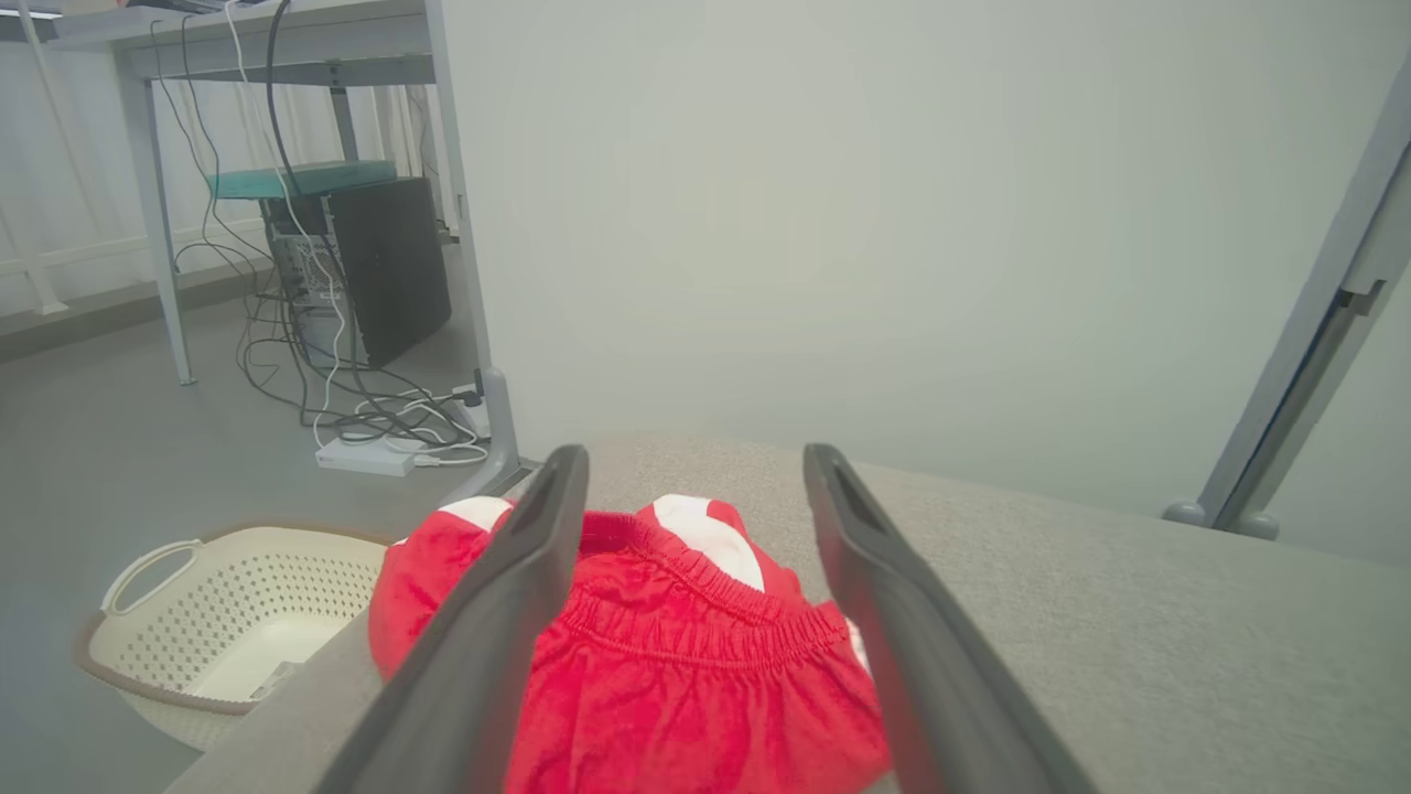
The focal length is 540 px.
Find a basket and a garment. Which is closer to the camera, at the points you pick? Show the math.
Basket: pixel (193, 648), depth ~ 61.5 cm
Garment: pixel (698, 693), depth ~ 19.1 cm
Compare the depths: 19.1 < 61.5
Answer: garment
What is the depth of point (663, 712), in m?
0.18
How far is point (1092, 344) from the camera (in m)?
0.56
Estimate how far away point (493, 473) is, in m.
0.90
